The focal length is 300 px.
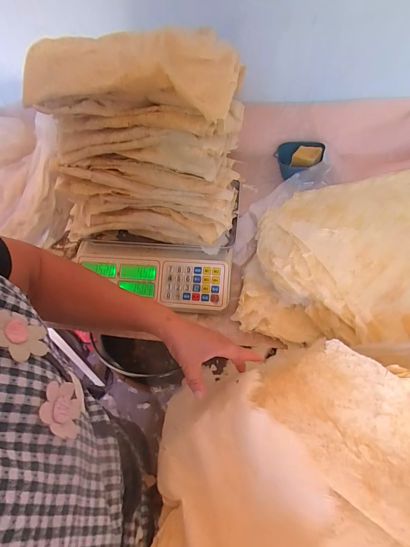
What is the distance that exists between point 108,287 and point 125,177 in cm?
22.3

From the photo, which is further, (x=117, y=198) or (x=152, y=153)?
(x=117, y=198)

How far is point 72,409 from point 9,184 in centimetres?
63.4

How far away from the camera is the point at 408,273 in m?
0.526

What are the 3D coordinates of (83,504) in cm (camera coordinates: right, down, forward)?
(-9.1, 17.3, 22.2)

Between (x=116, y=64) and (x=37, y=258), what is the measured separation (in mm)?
293

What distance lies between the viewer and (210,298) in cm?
56.5

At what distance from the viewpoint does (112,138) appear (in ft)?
1.547

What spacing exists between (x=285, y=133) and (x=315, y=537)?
0.908 metres

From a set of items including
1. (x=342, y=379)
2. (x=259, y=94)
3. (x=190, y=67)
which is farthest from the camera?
(x=259, y=94)

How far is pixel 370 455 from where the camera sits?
36.4 cm

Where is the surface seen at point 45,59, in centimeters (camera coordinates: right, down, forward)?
(-24.3, -32.5, 45.2)

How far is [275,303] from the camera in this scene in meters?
0.565

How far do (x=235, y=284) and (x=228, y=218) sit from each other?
0.163 metres

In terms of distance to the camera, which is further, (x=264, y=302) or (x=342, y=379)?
(x=264, y=302)

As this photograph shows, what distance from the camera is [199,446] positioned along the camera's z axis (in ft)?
1.218

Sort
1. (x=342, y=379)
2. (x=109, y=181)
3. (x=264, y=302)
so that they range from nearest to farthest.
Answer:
(x=342, y=379)
(x=109, y=181)
(x=264, y=302)

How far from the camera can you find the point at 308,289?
515mm

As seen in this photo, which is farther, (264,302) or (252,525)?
(264,302)

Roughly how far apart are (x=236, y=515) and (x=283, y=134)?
90.5cm

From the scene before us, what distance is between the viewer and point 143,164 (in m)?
0.499

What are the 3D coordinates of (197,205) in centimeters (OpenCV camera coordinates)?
(-1.2, -11.8, 51.7)

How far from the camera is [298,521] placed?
25.2 centimetres
